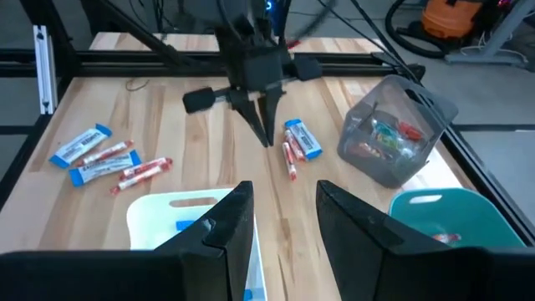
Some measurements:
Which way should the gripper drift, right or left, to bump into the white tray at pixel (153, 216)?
left
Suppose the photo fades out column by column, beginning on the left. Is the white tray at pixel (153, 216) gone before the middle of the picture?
yes
